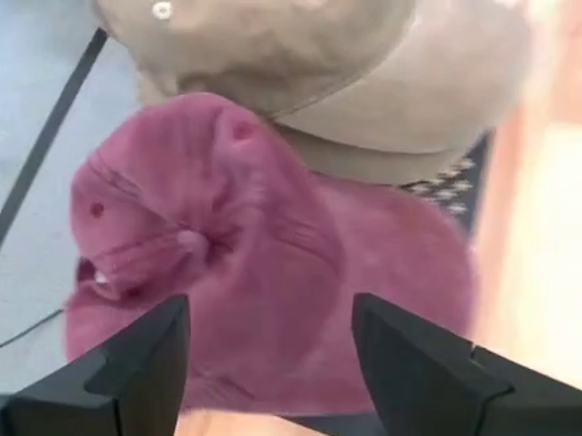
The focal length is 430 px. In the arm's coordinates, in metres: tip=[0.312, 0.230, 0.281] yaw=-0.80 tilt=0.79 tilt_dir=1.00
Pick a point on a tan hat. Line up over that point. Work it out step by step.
Tan hat: pixel (381, 79)
Going straight down, the gripper lands at: (324, 394)
Error right in the image ≈ 0.052 m
Error up in the image ≈ 0.148 m
Image right, in the arm's axes = (cos(yaw), sin(yaw)) = (cos(-0.80), sin(-0.80)) = (0.697, -0.717)
Image up, in the arm's axes = (-sin(yaw), cos(yaw)) = (0.717, 0.697)
Move = error right * image right + error up * image up = 0.052 * (0.697, -0.717) + 0.148 * (0.717, 0.697) = (0.142, 0.066) m
Target = tip + move = (0.312, 0.230) + (0.142, 0.066) = (0.454, 0.296) m
Length of the move = sqrt(0.142^2 + 0.066^2) = 0.157 m
Lined up before the move (within 0.02 m)? 0.157 >= 0.02, so no
